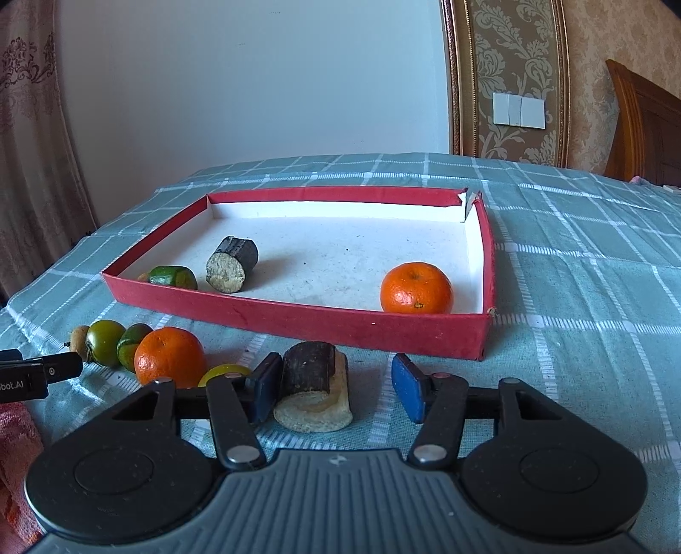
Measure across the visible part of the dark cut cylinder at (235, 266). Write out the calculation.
True size ≈ 3.3 cm
Edge pixels: (213, 252), (249, 274)
Apparent size = sqrt((249 - 213)^2 + (274 - 252)^2) = 42 px
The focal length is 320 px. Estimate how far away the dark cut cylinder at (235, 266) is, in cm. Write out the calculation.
Depth = focal length * true size / apparent size = 320 * 3.3 / 42 = 25.1 cm
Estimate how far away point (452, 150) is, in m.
0.753
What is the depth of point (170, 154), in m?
0.845
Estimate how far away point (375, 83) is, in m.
0.730
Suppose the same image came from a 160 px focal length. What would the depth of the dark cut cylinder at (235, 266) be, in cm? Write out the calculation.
Depth = focal length * true size / apparent size = 160 * 3.3 / 42 = 12.6 cm
